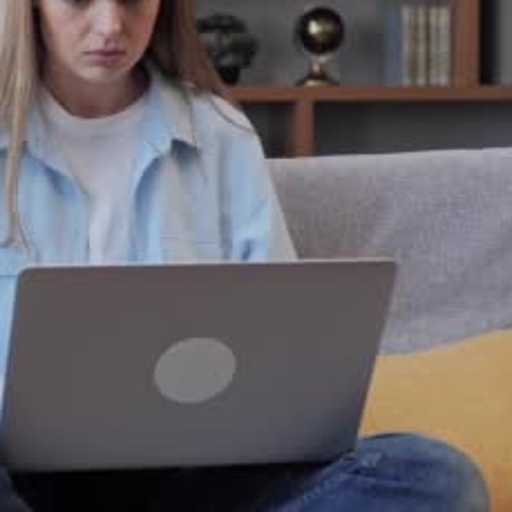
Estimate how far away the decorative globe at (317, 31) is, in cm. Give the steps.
Endpoints: (294, 30), (345, 30)
Physical span ≈ 12.9 cm
Span in pixels = 345 − 294 = 51 px
Focal length ≈ 1810 px
Depth = focal length × physical span ÷ span in pixels = 1810 × 12.9 ÷ 51 = 457.8 cm
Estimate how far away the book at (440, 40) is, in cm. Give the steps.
Endpoints: (442, 5), (443, 86)
Physical span ≈ 20.2 cm
Span in pixels = √((443 − 442)² + (86 − 5)²) = 81 px
Depth = focal length × physical span ÷ span in pixels = 1810 × 20.2 ÷ 81 = 451.4 cm
